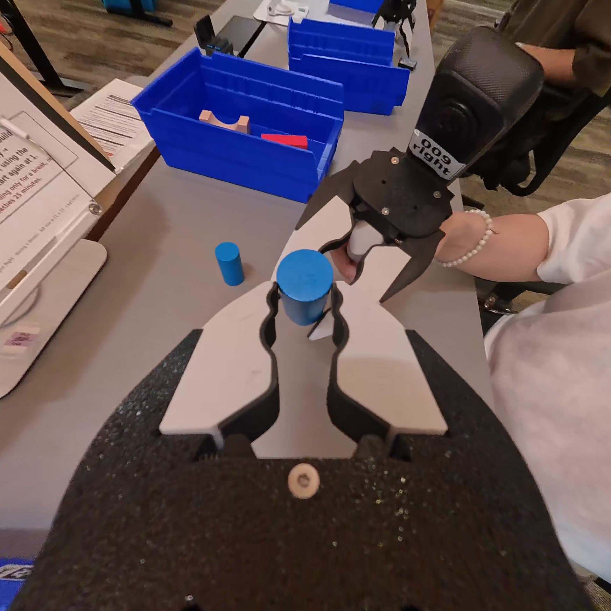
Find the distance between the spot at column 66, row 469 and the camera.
Approx. 25.5 centimeters.
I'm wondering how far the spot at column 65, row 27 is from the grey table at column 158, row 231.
Approx. 327.4 centimeters.
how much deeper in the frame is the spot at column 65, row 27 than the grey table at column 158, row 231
Approx. 171.3 centimeters.
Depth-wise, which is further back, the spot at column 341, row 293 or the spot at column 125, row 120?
The spot at column 125, row 120.
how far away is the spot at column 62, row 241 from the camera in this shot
Approx. 25.0 centimeters.
